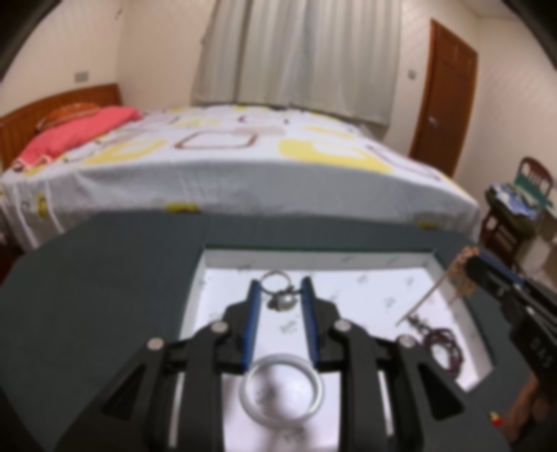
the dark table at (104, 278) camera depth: 21 cm
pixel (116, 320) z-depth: 17 cm
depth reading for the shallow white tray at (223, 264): 25 cm
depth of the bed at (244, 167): 38 cm
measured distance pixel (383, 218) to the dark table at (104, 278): 52 cm
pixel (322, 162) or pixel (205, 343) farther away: pixel (322, 162)
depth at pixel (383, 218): 42 cm
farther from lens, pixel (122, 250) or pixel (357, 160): pixel (357, 160)
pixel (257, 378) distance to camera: 15 cm
